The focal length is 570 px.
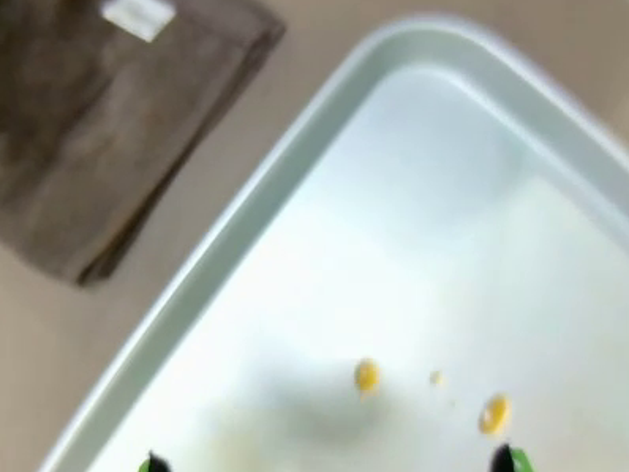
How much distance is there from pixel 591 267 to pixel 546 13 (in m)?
0.151

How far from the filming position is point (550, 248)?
0.282m

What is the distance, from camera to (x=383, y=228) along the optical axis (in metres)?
0.274

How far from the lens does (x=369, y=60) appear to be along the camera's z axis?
0.265 meters

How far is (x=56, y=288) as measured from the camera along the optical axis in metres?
0.258

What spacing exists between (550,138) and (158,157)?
19.9 centimetres

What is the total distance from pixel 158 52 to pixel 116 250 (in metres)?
0.098

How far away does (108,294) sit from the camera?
0.851 feet

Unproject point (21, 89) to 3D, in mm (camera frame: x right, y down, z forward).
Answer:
(-146, -77, 258)

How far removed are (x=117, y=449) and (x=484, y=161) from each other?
0.228 metres

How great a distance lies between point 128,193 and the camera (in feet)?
0.835

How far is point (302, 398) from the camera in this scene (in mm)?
259

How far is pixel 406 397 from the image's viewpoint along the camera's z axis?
0.264 m

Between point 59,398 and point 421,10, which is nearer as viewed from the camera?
point 59,398

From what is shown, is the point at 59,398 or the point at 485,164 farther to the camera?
the point at 485,164

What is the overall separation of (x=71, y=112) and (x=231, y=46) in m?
0.084

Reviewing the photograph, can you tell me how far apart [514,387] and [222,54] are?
0.716ft

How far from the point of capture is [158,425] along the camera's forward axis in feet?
0.819

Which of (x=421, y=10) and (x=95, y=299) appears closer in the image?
(x=95, y=299)

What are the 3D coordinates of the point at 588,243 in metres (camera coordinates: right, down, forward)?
(0.146, 0.002, 0.285)

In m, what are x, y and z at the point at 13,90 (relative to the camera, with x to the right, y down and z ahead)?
(-0.150, -0.076, 0.258)
